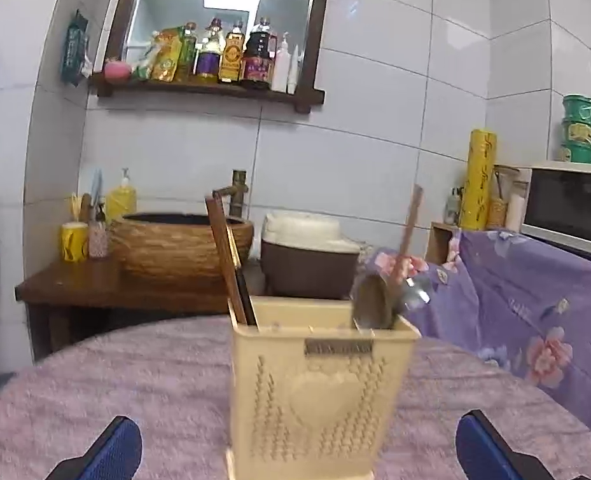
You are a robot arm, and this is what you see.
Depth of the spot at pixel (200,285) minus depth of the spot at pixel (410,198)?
-533 millimetres.

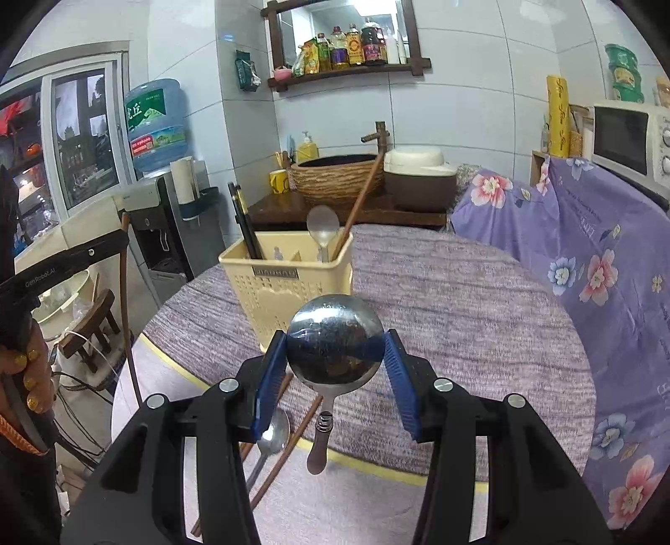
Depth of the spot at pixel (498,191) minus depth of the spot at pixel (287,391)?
344 millimetres.

